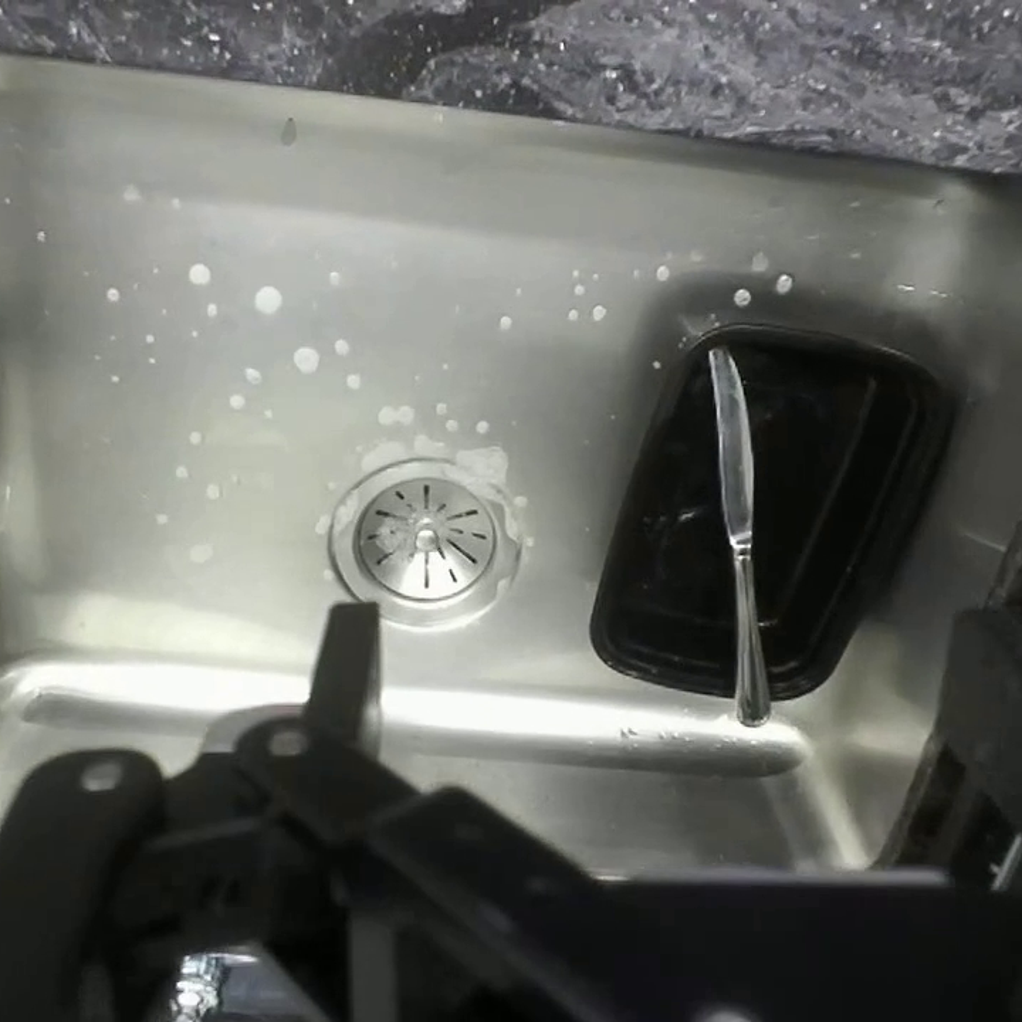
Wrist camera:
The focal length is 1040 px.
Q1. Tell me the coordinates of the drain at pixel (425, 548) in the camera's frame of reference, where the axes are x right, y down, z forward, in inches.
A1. (-1.3, 0.8, 25.2)

